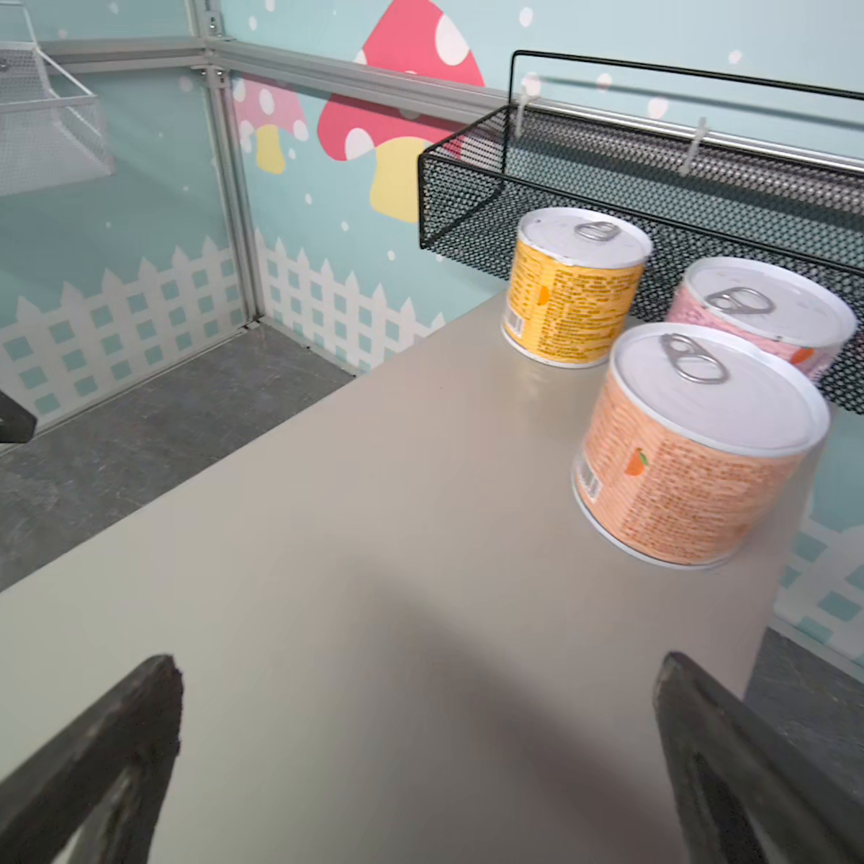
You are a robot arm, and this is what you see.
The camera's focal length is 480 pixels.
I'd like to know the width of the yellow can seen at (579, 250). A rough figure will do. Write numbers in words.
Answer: Seven centimetres
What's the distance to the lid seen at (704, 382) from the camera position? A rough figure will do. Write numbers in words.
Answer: Eighteen centimetres
